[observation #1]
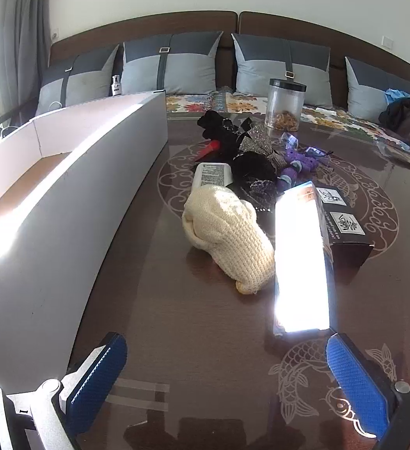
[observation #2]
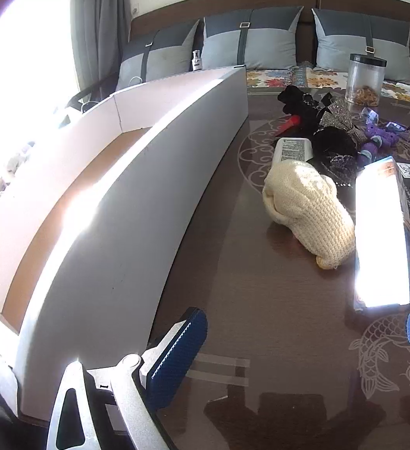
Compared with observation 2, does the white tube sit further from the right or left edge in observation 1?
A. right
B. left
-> A.
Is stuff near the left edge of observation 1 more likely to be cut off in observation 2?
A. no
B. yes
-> A.
